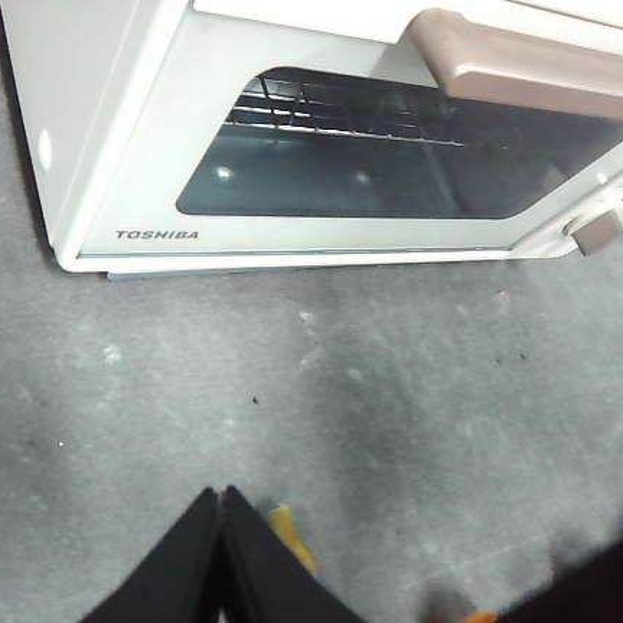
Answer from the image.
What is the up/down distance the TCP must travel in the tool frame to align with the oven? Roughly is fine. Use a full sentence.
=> In the end effector's frame, the oven's up/down displacement from the approach line is 6 cm up.
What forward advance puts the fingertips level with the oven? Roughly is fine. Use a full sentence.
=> The approach depth from the fingertips to the oven is about 15 cm.
